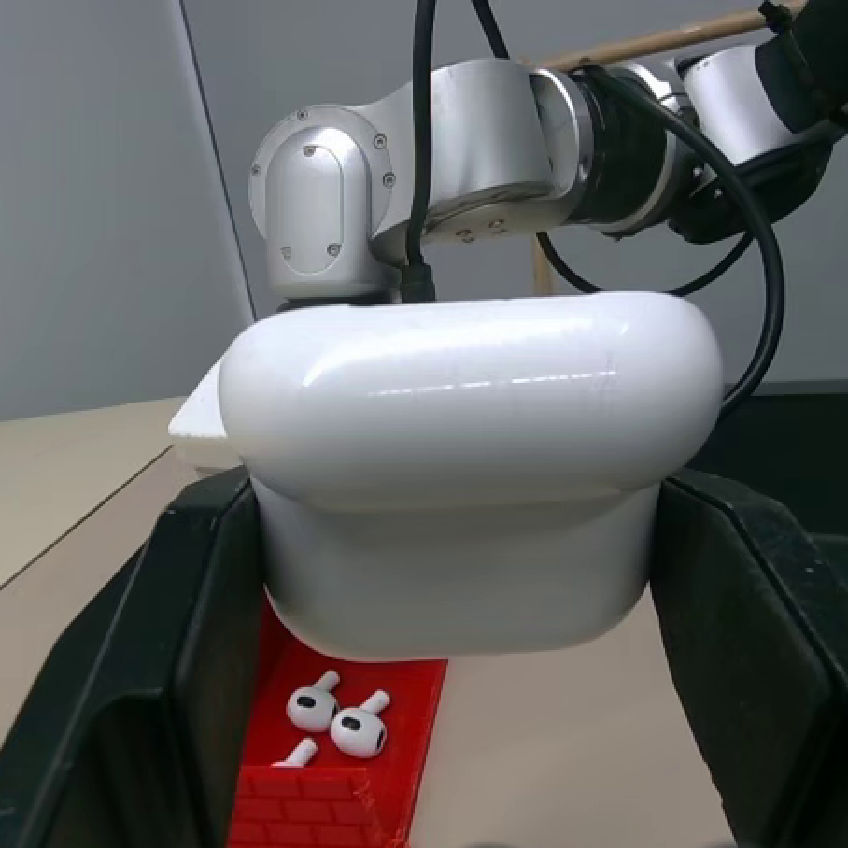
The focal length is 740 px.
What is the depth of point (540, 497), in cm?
7.8
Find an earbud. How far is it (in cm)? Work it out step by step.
Position in the image: (357, 733)
Opposite edges: (333, 721), (384, 726)
Size in pixels = √((384 − 333)² + (726 − 721)²) = 51 px
Real size ≈ 1.6 cm
Distance = focal length × real size / size in pixels = 740 × 1.6 / 51 = 23.2 cm
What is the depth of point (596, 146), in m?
0.288
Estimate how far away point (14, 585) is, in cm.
41.8
